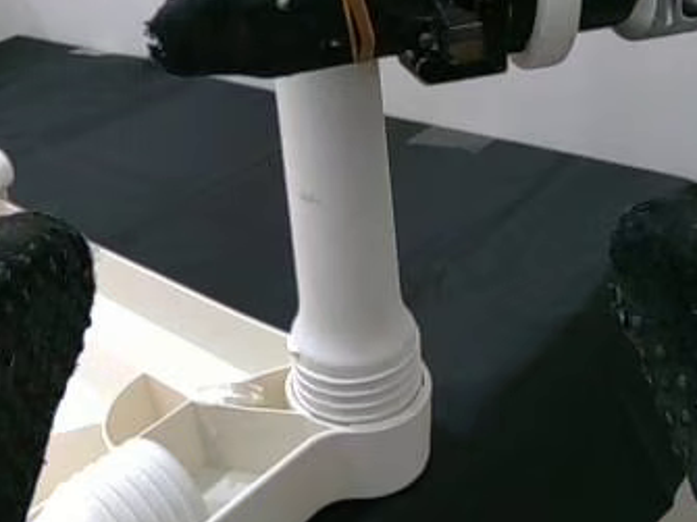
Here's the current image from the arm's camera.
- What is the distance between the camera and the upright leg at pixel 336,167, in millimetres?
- 282 millimetres
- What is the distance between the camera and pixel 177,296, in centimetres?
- 39.8 centimetres
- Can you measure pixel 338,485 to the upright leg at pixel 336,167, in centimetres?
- 11.3 centimetres
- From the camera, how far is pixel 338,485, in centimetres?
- 31.3 centimetres
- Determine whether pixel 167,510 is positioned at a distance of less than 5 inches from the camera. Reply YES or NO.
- NO
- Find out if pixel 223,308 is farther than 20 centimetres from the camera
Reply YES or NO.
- YES
